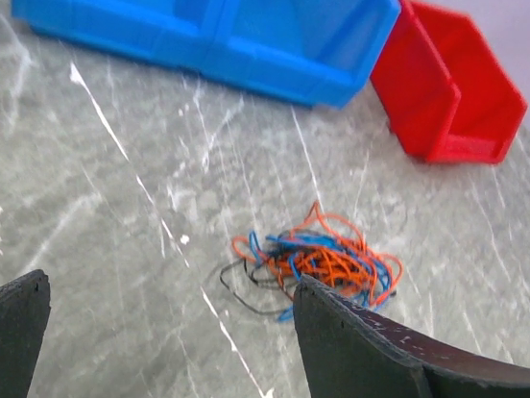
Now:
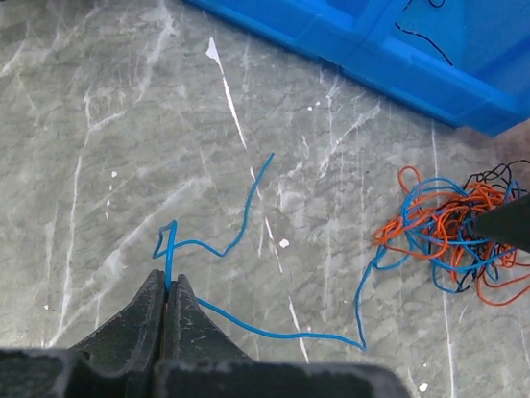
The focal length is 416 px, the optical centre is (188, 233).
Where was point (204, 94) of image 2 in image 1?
[75, 117]
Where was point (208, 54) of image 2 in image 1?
[73, 79]
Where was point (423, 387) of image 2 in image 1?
hidden
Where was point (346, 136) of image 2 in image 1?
[219, 132]
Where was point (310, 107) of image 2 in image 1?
[181, 111]
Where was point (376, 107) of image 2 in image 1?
[240, 101]
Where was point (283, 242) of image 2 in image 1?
[184, 238]
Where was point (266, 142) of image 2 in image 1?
[146, 150]
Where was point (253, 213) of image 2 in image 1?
[149, 218]
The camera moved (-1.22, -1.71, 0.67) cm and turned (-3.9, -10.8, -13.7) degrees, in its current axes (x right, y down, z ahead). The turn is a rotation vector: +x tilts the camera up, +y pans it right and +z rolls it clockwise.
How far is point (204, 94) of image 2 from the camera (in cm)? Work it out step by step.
Match in image 1: (75, 117)
Lens distortion: small
With the camera's turn undone = (75, 117) rotated by (3.9, 10.8, 13.7) degrees = (187, 75)
Disparity in y = 75 - 94 = -19 px
Pixels from centre = 75 - 233 = -158 px
Depth = (focal length × move down - pixels from centre × move ahead) / disparity = (416 × (-1.71) - (-158) × 0.67) / (-19) = (-711.36 - (-105.86)) / (-19) = -605.5 / (-19) = 31.9 cm
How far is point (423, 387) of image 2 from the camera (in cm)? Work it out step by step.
Match in image 1: hidden, so can't triangulate
Estimated depth ≈ 29.3 cm
